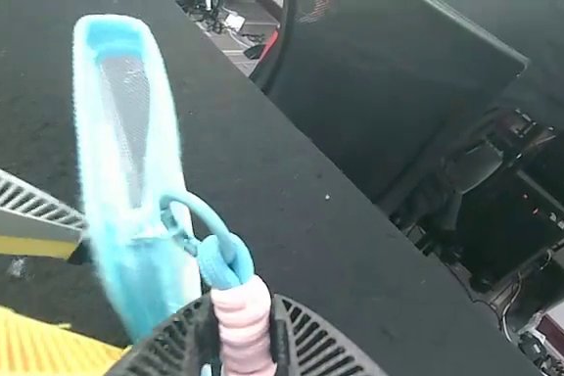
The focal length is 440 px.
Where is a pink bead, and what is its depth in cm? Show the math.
Pixel: (243, 337)
Edges: (219, 338), (269, 330)
Size in pixels = sqrt((269 - 219)^2 + (338 - 330)^2) = 51 px
True size: about 1.4 cm
Depth = focal length * true size / size in pixels = 440 * 1.4 / 51 = 12.1 cm
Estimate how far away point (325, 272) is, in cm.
42.4
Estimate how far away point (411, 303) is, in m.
0.445
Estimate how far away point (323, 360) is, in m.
0.100
